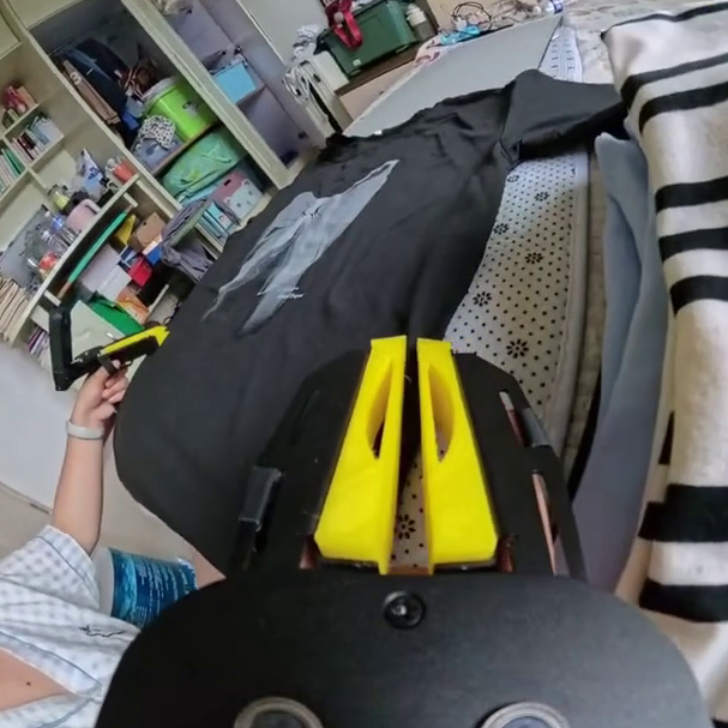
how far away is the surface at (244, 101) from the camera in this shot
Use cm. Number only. 215.5
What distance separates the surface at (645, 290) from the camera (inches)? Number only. 4.6
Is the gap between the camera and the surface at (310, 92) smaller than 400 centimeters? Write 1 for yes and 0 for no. 1
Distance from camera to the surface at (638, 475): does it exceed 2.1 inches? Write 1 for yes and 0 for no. 1
